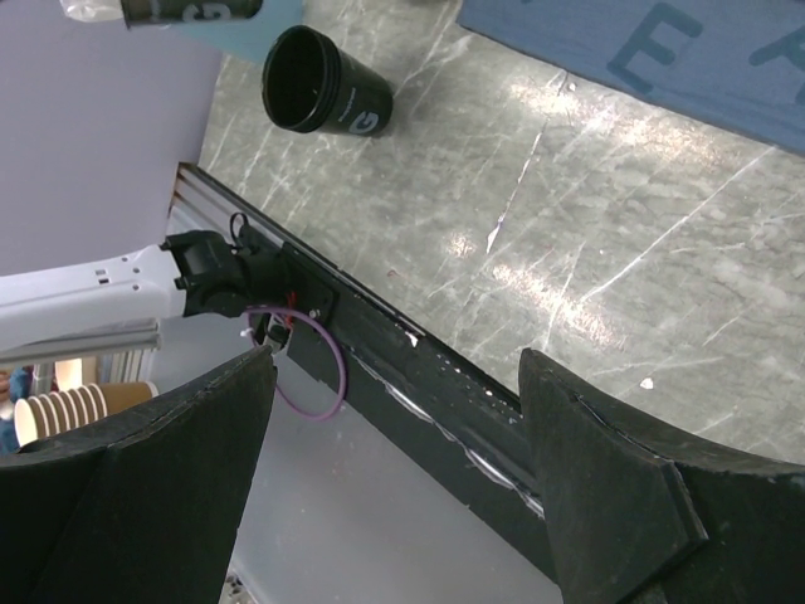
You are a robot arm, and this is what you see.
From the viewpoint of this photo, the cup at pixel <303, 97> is 49.4 centimetres away.
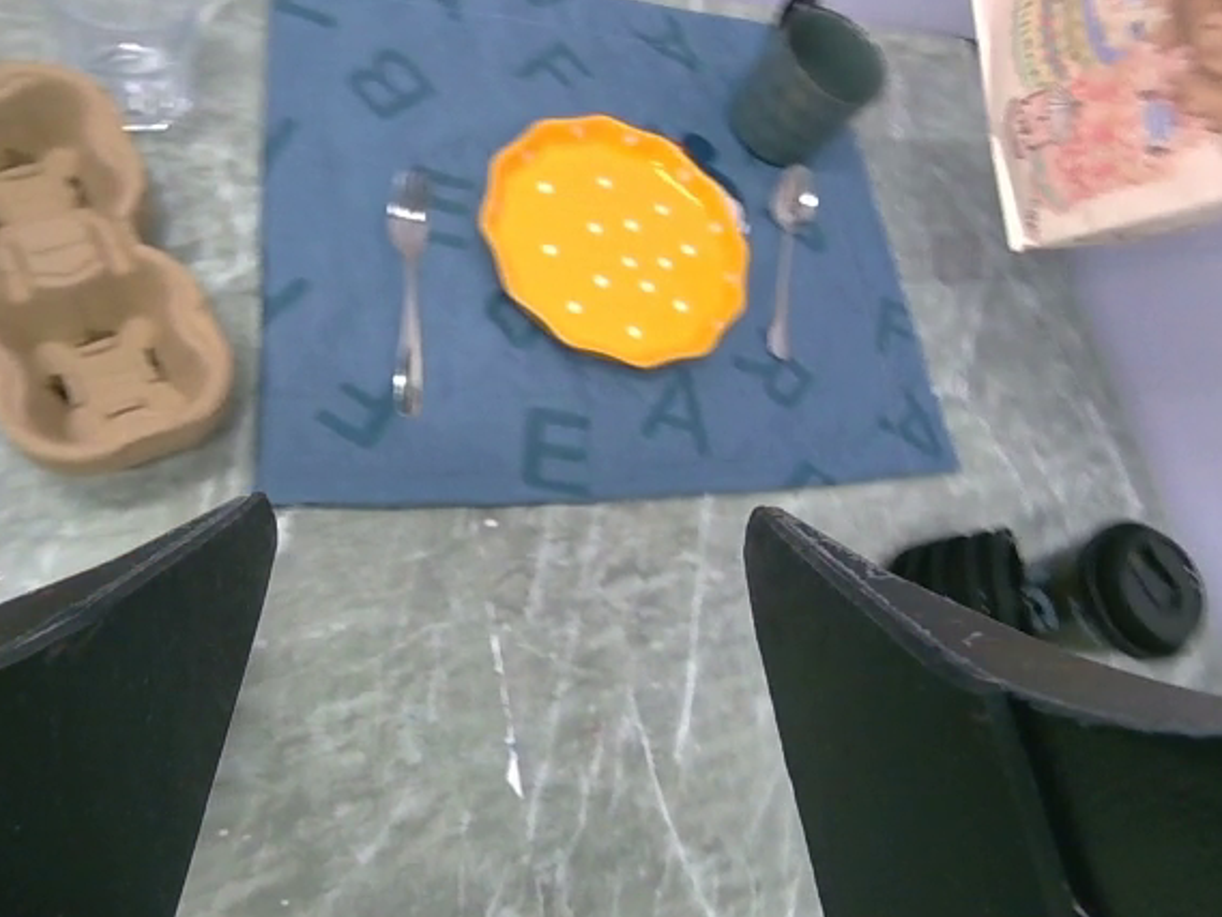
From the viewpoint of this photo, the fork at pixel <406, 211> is 54.7 centimetres away.
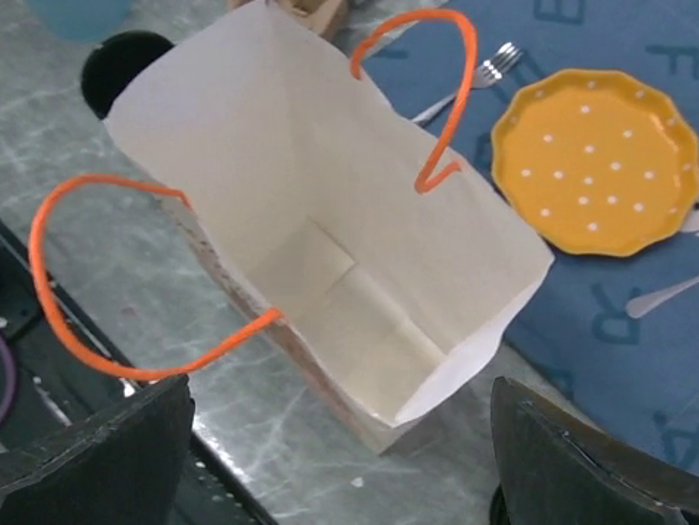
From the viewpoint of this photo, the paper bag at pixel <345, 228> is 51.4 centimetres away.
